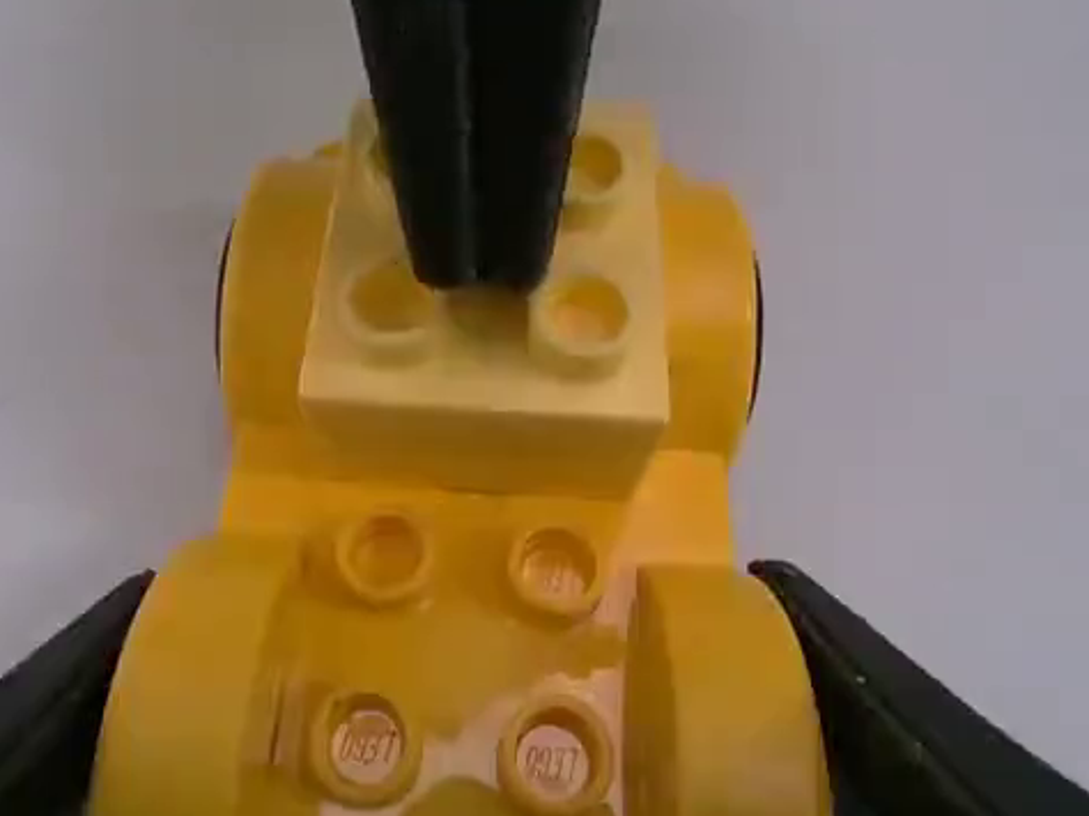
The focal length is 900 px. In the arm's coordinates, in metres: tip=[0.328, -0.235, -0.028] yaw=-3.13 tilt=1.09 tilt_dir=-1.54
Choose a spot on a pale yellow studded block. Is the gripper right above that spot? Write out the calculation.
Pale yellow studded block: pixel (485, 426)
Going straight down, the gripper lands at: (458, 617)
Offset right in the image ≈ 0.004 m
Offset up in the image ≈ 0.008 m
Image right, in the arm's axes = (cos(yaw), sin(yaw)) = (cos(-3.13), sin(-3.13)) = (-1.000, -0.012)
Image up, in the arm's axes = (-sin(yaw), cos(yaw)) = (0.012, -1.000)
Move = offset right * image right + offset up * image up = 0.004 * (-1.000, -0.012) + 0.008 * (0.012, -1.000) = (-0.004, -0.008) m
Target = tip + move = (0.328, -0.235) + (-0.004, -0.008) = (0.324, -0.243) m
Length of the move = sqrt((-0.004)^2 + (-0.008)^2) = 0.009 m
Lined up (within 0.02 m)? 0.009 < 0.02, so yes
